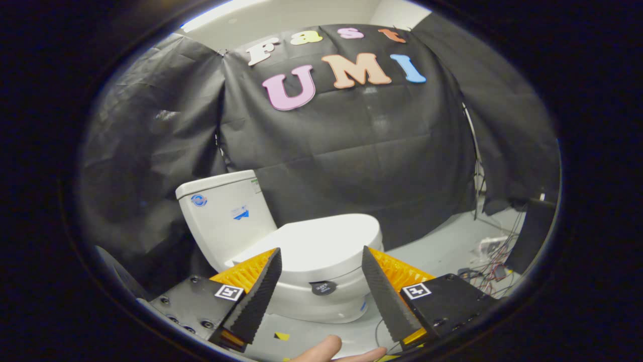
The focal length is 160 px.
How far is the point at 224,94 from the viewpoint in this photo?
29.35 inches

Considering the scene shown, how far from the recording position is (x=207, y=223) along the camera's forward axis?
1.246 ft

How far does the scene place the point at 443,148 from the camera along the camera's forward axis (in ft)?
2.339

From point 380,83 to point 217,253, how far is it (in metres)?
1.100

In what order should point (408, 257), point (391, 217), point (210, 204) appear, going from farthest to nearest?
point (391, 217), point (408, 257), point (210, 204)

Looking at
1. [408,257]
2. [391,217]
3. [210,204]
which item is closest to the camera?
[210,204]

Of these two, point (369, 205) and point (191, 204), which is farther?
point (369, 205)

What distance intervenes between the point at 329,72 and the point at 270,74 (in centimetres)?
37.3

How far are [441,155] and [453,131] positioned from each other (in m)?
0.206

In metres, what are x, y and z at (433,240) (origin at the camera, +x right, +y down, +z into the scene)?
(0.610, 0.339, 0.740)

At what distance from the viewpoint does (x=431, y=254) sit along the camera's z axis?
24.72 inches

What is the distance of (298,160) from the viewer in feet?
2.577

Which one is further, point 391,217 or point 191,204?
point 391,217

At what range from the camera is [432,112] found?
67.5 cm

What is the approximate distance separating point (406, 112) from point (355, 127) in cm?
30.1

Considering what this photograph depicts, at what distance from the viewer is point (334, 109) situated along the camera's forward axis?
2.428 ft

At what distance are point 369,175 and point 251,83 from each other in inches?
37.65

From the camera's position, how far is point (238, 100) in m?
0.760

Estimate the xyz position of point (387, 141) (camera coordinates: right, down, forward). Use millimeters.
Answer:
(299, -258, 730)

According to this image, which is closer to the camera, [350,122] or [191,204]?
[191,204]

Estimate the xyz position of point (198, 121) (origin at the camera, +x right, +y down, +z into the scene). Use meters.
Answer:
(-0.690, -0.409, 0.624)

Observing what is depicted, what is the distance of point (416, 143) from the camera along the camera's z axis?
2.351ft

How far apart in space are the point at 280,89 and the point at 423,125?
2.668ft
